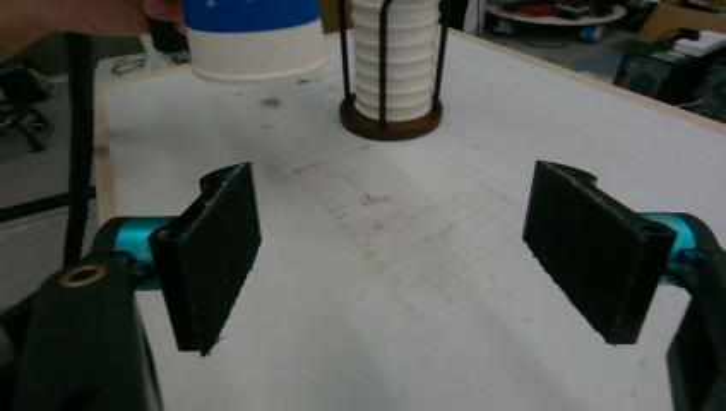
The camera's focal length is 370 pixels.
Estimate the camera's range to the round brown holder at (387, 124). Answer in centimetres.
35.8 cm
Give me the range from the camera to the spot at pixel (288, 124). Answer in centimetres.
38.8 cm
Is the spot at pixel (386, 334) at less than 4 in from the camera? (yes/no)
no
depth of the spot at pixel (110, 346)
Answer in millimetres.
52 mm
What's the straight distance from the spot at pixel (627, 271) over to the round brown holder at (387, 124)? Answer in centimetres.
30.0 cm
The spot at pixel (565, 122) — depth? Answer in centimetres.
37.5 cm
